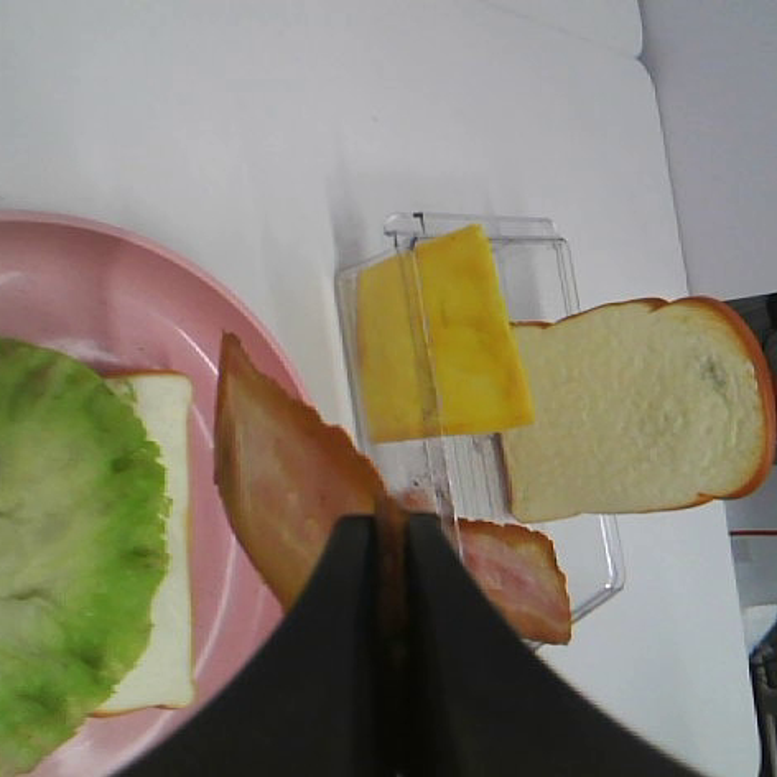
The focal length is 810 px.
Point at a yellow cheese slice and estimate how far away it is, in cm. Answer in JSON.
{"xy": [440, 366], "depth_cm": 32.8}
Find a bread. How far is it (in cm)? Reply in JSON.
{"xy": [649, 387], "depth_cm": 38.8}
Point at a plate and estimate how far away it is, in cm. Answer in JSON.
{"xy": [84, 288], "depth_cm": 26.7}
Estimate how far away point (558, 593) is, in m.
0.290
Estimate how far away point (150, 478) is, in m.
0.251
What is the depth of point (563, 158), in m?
0.551
